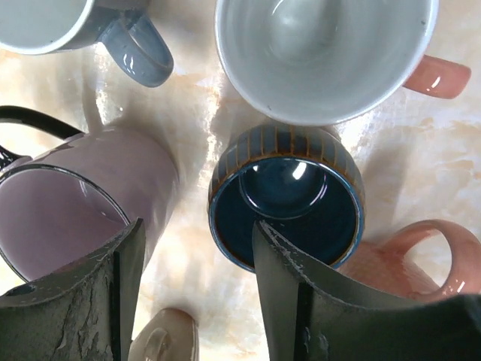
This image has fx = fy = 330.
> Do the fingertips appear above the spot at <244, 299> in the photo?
Yes.
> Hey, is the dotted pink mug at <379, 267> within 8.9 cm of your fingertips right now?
No.
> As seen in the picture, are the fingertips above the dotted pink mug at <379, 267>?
Yes.
